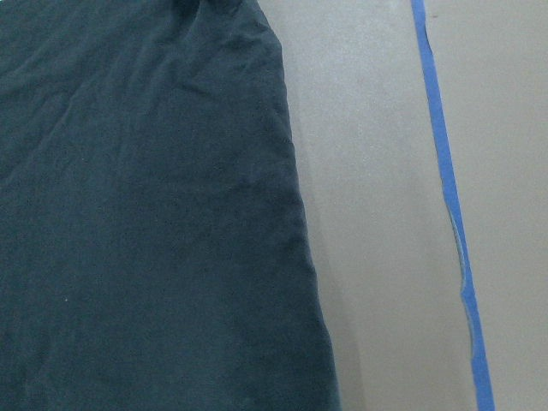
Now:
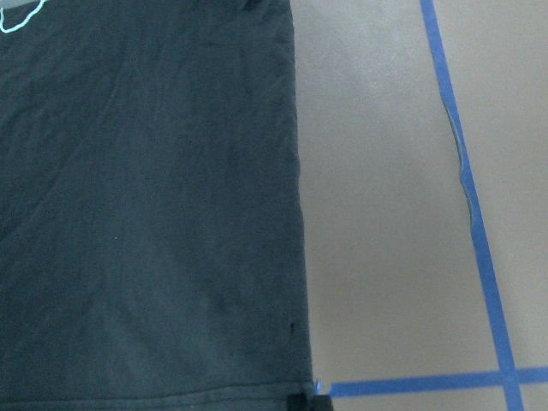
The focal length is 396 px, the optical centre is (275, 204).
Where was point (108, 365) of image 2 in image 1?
out of view
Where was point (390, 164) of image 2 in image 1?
[384, 269]
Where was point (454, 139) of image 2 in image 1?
[456, 247]
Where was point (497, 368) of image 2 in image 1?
out of view
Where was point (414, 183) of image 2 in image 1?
[410, 296]
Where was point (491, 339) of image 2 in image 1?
out of view
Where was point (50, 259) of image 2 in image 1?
out of view
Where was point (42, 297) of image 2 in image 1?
out of view
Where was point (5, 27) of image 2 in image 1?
out of view
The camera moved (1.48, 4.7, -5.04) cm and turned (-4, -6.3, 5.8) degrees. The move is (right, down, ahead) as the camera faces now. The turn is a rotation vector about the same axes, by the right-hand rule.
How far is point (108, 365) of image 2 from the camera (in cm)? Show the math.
In image 1: out of view, so can't triangulate
Depth ≈ 28.0 cm
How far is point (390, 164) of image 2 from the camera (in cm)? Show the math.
In image 1: (384, 269)
Lens distortion: small
Without the rotation = (384, 269) rotated by (4, 6.3, -5.8) degrees = (436, 229)
Disparity in y = 229 − 164 = 65 px
Pixels from centre = 229 − 204 = 25 px
Depth = (focal length × move down − pixels from centre × move ahead) ÷ disparity = (396 × 4.7 − 25 × (-5.04)) ÷ 65 = (1861.2 − (-126)) ÷ 65 = 1987.2 ÷ 65 = 30.6 cm
